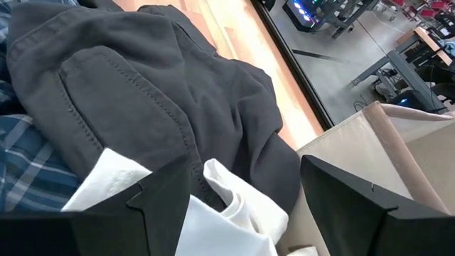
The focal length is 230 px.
**where's the small white garment at (234, 206) from the tool tip, lateral vertical and depth
Answer in inches.**
Left by 0.3 in, down by 1.2 in, forward by 0.3 in

